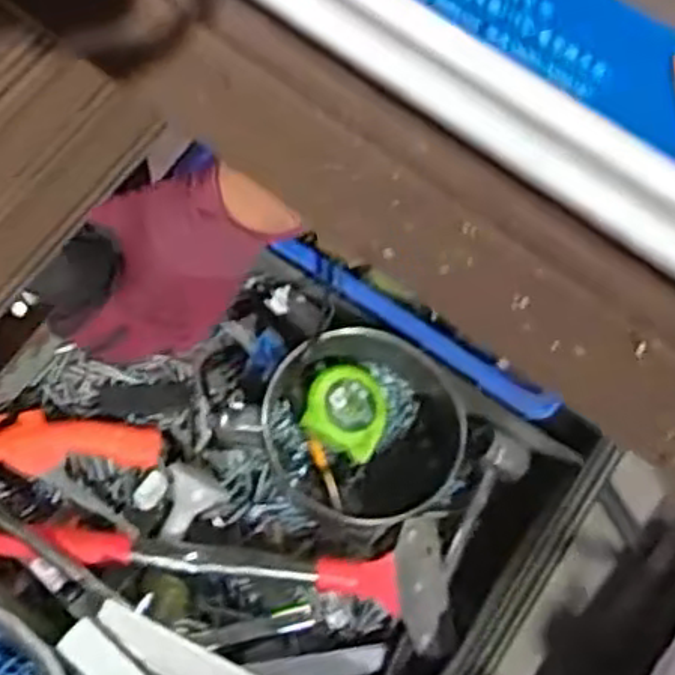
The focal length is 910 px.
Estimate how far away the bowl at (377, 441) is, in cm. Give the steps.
Opposite edges: (261, 429), (469, 429)
Real size: about 16.1 cm
Size in pixels = 469 - 261 = 208 px
Depth = focal length * real size / size in pixels = 910 * 16.1 / 208 = 70.4 cm
